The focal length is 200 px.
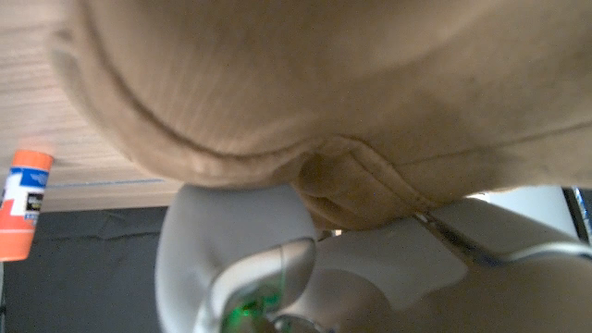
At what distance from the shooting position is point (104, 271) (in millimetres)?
680

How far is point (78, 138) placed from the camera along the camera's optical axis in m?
0.213

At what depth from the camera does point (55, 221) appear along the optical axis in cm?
69.8

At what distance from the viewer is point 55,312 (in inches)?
26.54

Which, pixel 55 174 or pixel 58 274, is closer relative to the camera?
pixel 55 174

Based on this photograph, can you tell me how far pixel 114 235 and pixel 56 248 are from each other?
0.661ft

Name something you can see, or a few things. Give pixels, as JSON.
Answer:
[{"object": "glue stick", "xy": [26, 203]}, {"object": "jacket", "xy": [305, 110]}]

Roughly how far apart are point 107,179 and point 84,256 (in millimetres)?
629

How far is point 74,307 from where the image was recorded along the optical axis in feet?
2.209

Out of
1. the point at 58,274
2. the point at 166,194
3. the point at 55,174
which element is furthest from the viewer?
the point at 58,274

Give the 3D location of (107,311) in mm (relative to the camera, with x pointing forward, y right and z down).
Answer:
(668, -616, 403)

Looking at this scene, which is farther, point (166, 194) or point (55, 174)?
point (166, 194)

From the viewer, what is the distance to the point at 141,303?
665 millimetres

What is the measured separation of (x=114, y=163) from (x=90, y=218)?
659 mm

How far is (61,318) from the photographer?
671mm

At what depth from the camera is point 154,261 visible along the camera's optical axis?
0.676m

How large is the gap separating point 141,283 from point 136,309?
0.245 ft

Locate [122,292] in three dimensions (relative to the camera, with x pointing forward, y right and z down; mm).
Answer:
(671, -571, 350)
